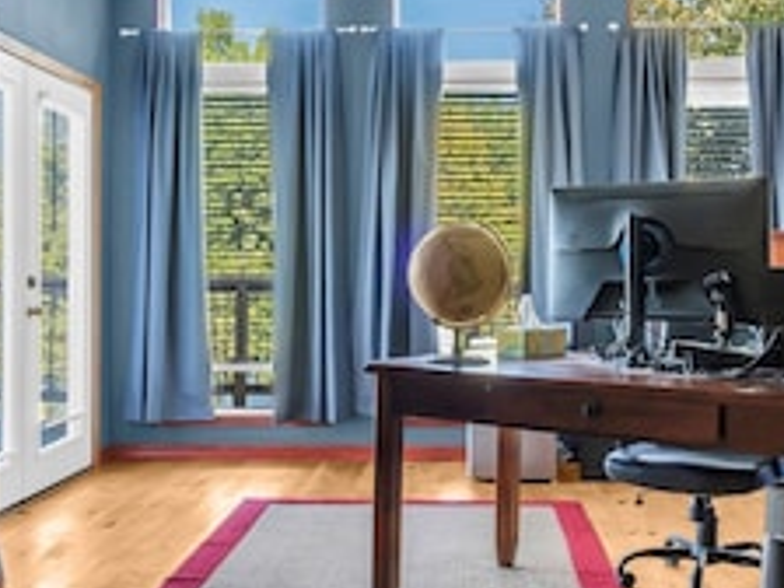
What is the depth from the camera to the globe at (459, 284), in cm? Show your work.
Edge pixels: (459, 222), (459, 361)
True size parallel to the image plane ~ 38.2 cm
Size in pixels = 361 - 222 = 139 px
Focal length ~ 1050 px
Distance from the camera = focal length * true size / size in pixels = 1050 * 38.2 / 139 = 288.6 cm
